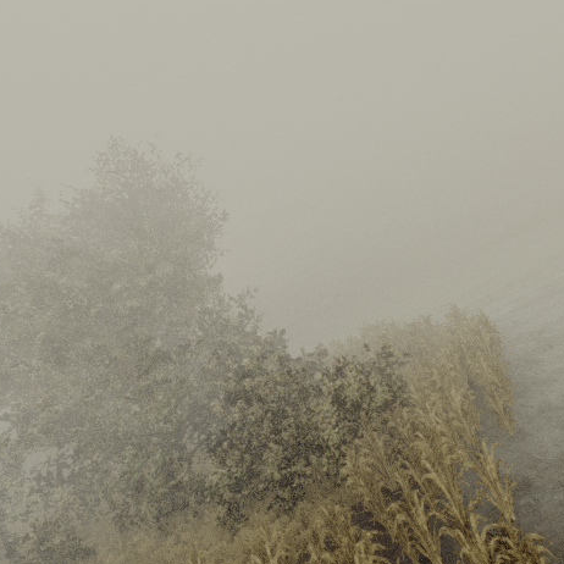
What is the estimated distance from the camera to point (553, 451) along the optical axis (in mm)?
9245

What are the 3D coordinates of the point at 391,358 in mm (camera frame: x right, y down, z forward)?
(4038, 2774, 14201)

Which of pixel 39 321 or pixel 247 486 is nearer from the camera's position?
pixel 247 486

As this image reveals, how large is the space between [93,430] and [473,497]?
46.9 feet

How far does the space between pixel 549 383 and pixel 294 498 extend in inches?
350

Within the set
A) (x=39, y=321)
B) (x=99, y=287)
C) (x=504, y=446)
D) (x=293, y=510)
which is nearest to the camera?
(x=504, y=446)

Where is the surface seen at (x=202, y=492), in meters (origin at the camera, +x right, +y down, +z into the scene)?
(-2.98, 7.97, 15.37)

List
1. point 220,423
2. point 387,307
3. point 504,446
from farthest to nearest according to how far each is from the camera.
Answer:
point 387,307 > point 220,423 > point 504,446

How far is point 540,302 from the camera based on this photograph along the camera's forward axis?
20556 millimetres

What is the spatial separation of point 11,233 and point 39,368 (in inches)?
293

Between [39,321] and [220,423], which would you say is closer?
[39,321]

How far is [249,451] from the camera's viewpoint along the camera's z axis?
45.2 feet

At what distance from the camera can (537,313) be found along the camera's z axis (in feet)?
62.5

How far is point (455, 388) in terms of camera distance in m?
11.7

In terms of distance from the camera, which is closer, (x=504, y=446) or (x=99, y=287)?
(x=504, y=446)

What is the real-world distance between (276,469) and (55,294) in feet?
32.7

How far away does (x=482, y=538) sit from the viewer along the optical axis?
20.4 feet

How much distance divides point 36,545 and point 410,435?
1482cm

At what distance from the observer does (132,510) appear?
1894 cm
